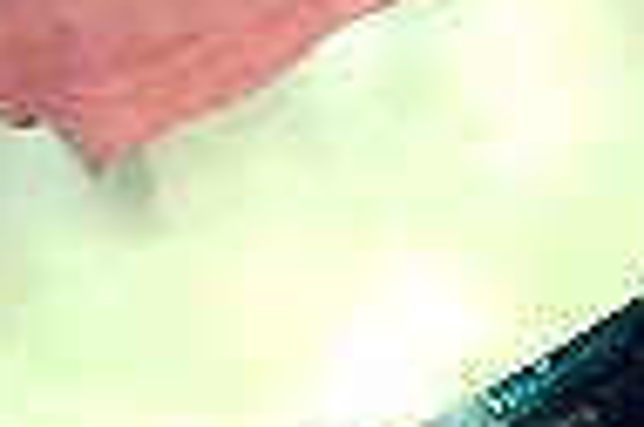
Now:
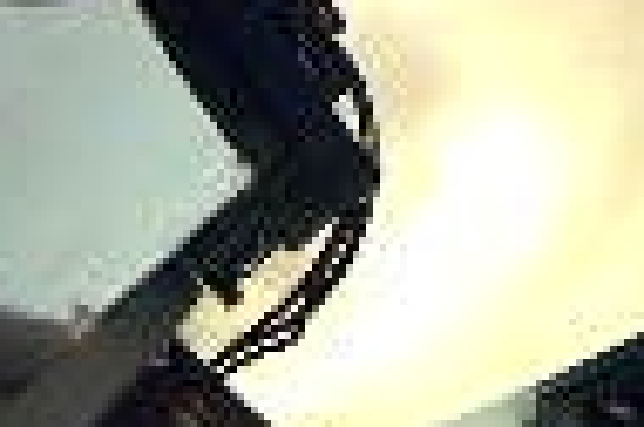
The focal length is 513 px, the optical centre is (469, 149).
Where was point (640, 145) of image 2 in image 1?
[505, 181]
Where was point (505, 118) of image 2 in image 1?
[385, 173]
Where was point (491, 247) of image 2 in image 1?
[398, 273]
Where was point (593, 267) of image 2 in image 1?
[493, 285]
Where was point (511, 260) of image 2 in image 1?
[418, 283]
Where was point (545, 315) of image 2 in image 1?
[462, 330]
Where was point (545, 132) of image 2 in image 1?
[420, 179]
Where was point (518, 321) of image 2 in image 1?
[439, 337]
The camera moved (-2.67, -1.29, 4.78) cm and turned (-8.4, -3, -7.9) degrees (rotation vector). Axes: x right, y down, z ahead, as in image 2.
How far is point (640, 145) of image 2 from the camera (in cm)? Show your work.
In image 1: (505, 181)
Lens distortion: small
Without the rotation = (505, 181) rotated by (8.4, 3, 7.9) degrees = (533, 112)
Disparity in x = 533 - 640 = -107 px
Pixels from centre = 533 - 469 = 64 px
Depth = (focal length * move right - pixels from centre * move ahead) / disparity = (513 * (-2.67) - 64 * 4.78) / (-107) = (-1369.71 - 305.92) / (-107) = -1675.63 / (-107) = 15.7 cm
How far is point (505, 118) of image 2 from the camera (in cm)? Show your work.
In image 1: (385, 173)
Lens distortion: small
Without the rotation = (385, 173) rotated by (8.4, 3, 7.9) degrees = (415, 88)
Disparity in x = 415 - 505 = -90 px
Pixels from centre = 415 - 469 = -54 px
Depth = (focal length * move right - pixels from centre * move ahead) / disparity = (513 * (-2.67) - (-54) * 4.78) / (-90) = (-1369.71 - (-258.12)) / (-90) = -1111.59 / (-90) = 12.4 cm
